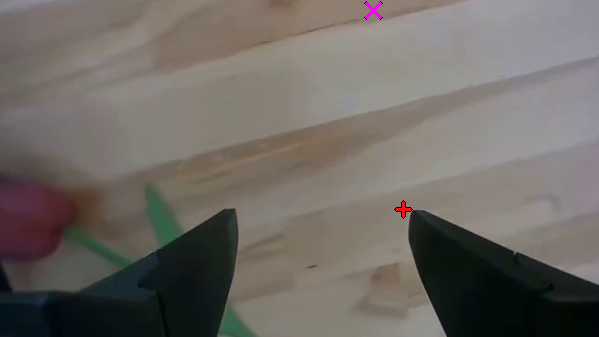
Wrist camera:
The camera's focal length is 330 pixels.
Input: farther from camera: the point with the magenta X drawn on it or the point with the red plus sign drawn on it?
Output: the point with the red plus sign drawn on it
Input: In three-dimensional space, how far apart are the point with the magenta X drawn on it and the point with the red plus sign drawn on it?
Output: 108 mm
